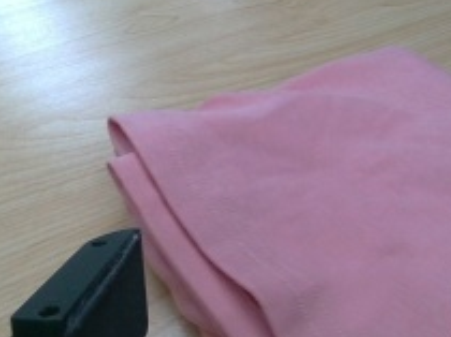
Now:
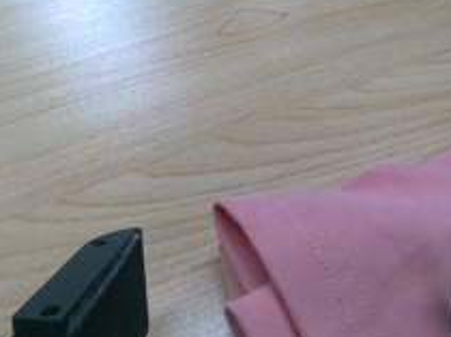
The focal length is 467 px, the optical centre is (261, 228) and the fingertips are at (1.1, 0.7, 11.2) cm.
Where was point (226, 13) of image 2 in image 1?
[132, 20]
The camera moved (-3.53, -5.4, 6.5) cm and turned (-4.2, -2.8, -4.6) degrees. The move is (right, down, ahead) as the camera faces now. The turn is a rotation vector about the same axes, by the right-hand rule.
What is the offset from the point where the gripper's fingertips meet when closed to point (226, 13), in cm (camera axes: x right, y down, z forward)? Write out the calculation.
Match in image 1: (132, 20)
Lens distortion: small
Without the rotation = (132, 20) rotated by (4.2, 2.8, 4.6) degrees = (171, -29)
Disparity in x = 171 - 226 = -55 px
Pixels from centre = 171 - 261 = -90 px
Depth = (focal length * move right - pixels from centre * move ahead) / disparity = (467 * (-3.53) - (-90) * 6.5) / (-55) = (-1648.51 - (-585)) / (-55) = -1063.51 / (-55) = 19.3 cm
Right of the camera = (x - centre x) * depth / focal length = (226 - 261) * 19.3 / 467 = -1.4 cm
Down from the camera = (y - centre y) * depth / focal length = (13 - 228) * 19.3 / 467 = -8.9 cm
From the fingertips = (right, down, depth) - fingertips = (-1.4, -8.9, 19.3) - (1.1, 0.7, 11.2) = (-2.5, -9.6, 8.1) cm
Between the fingers? no
